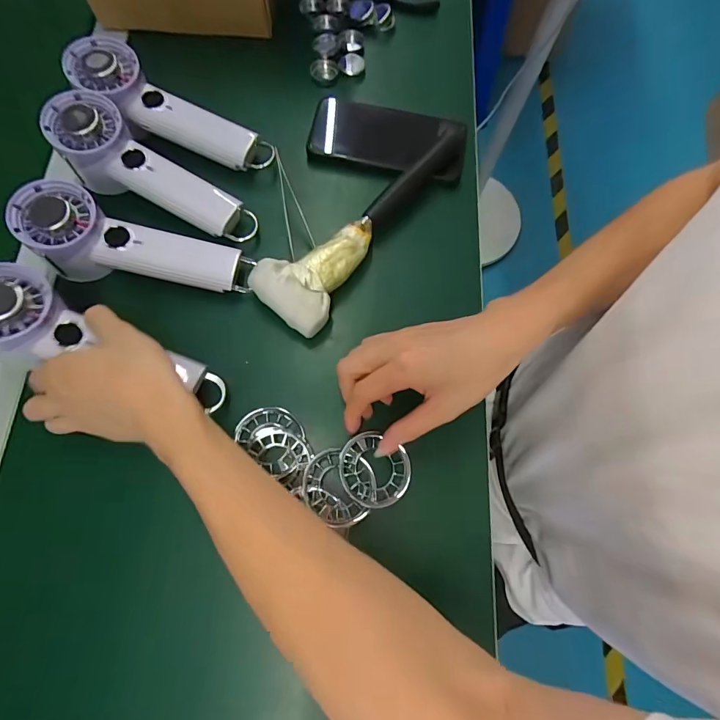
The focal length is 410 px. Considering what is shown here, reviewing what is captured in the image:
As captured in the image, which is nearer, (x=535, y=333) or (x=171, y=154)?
(x=535, y=333)

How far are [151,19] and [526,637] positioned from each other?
80.1 cm

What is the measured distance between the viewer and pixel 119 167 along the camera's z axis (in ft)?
1.190

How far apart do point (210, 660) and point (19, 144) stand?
69.8 cm

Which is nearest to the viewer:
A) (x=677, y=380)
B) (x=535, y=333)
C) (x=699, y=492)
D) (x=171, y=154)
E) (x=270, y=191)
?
(x=699, y=492)

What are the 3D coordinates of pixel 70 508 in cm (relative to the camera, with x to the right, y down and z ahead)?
(-34.0, 17.4, 47.9)

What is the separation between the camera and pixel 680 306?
22.4 centimetres

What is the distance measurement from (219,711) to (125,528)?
23.7 centimetres

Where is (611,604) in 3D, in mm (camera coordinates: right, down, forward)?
(164, 159, 265)

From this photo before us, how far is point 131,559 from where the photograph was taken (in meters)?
0.509

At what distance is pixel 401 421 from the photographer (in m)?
0.314

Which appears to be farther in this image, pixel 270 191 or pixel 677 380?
pixel 270 191

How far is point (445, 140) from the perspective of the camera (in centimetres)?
40.0

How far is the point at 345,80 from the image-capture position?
1.492ft

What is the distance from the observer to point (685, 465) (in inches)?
7.89

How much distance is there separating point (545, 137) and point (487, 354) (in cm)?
147.6

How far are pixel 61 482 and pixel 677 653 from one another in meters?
0.572

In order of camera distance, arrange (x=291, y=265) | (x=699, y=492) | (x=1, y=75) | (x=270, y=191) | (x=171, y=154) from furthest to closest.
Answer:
(x=1, y=75)
(x=270, y=191)
(x=171, y=154)
(x=291, y=265)
(x=699, y=492)

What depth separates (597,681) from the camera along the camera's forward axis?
1.364ft

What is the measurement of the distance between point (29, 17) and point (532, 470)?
2.214ft

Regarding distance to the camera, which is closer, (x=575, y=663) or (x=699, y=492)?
(x=699, y=492)

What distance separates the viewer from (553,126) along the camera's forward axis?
1444mm

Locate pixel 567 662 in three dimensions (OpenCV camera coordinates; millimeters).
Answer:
(220, 321, 434)
